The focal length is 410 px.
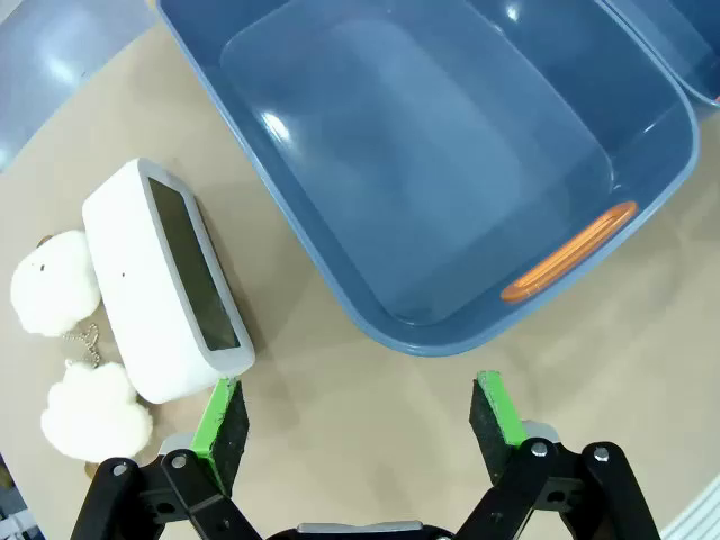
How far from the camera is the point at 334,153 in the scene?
0.25 m

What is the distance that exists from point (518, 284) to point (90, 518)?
0.18m

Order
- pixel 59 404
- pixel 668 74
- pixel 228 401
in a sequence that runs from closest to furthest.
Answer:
pixel 228 401 < pixel 668 74 < pixel 59 404

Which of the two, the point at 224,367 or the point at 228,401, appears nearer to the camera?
the point at 228,401

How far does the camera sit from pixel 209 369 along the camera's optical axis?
184 millimetres

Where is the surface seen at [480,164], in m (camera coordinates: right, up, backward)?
(0.076, 0.069, -0.241)

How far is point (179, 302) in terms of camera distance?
7.26 inches

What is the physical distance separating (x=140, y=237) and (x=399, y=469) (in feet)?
0.66

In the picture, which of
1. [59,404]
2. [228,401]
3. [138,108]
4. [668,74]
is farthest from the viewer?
[138,108]

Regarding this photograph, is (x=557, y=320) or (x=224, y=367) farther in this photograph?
(x=557, y=320)

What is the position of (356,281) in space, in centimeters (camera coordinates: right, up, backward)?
(-0.2, -0.3, -19.6)

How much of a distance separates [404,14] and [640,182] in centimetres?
20.5

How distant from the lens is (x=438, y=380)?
0.24m

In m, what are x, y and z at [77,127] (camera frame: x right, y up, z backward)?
(-0.257, 0.135, -0.291)

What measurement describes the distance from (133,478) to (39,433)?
0.985 ft

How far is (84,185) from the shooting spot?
28.1 cm

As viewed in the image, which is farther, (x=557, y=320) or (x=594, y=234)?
(x=557, y=320)

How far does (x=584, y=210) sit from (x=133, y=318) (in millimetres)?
268

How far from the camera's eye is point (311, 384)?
9.59 inches

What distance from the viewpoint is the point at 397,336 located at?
0.507 feet

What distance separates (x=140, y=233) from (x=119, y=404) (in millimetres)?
115

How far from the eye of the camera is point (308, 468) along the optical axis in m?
0.24

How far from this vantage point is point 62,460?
255 mm
